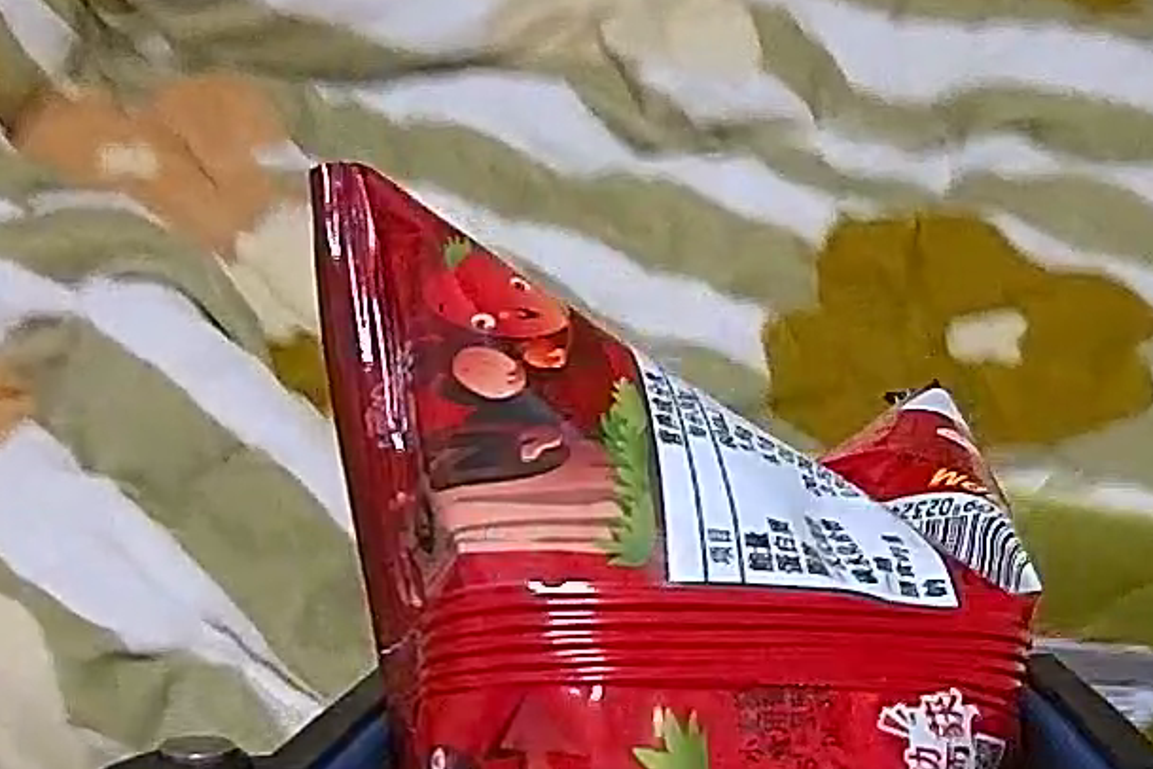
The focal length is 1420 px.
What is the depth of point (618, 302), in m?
0.837
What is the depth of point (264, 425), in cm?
66.9
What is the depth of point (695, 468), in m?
0.131
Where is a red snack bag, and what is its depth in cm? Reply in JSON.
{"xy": [705, 699], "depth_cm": 11.7}
